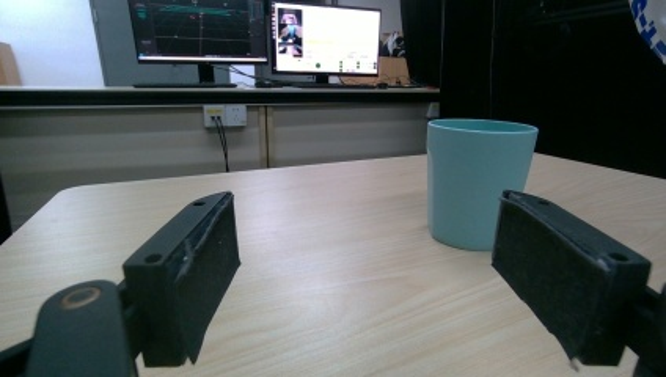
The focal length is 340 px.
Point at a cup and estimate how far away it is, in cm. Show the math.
Location: (479, 148)
Edges: (428, 185), (523, 185)
Apparent span = 523 - 428 = 95 px
True span ~ 7.5 cm
Distance = focal length * true span / apparent span = 340 * 7.5 / 95 = 26.8 cm
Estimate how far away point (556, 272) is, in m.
0.075
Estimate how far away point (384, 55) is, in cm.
218.2
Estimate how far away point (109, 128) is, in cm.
122.2
